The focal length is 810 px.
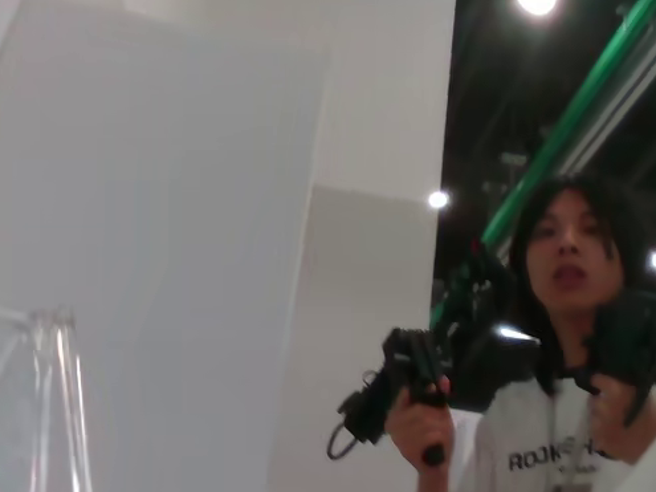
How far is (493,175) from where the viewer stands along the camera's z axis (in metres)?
4.848

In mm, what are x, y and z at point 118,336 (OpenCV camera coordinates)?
(-220, 95, 860)

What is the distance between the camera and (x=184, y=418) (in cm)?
83.6

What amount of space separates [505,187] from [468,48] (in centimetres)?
111.1

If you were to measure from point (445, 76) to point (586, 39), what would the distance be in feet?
6.023

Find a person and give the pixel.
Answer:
(563,344)

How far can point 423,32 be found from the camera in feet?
8.019

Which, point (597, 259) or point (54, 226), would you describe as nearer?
point (54, 226)

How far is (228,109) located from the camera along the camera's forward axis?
0.998 metres

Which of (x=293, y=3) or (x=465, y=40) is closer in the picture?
(x=293, y=3)

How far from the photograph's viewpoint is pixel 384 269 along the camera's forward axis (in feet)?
6.774

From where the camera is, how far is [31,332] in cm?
84.8

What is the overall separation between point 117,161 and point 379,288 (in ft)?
3.853

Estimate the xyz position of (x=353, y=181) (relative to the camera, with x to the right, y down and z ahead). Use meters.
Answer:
(0.068, -0.176, 2.169)

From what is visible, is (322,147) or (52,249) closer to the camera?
(52,249)

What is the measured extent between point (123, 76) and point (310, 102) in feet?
0.759

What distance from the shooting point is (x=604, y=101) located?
327.2 cm

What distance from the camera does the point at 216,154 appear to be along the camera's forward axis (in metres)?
0.968
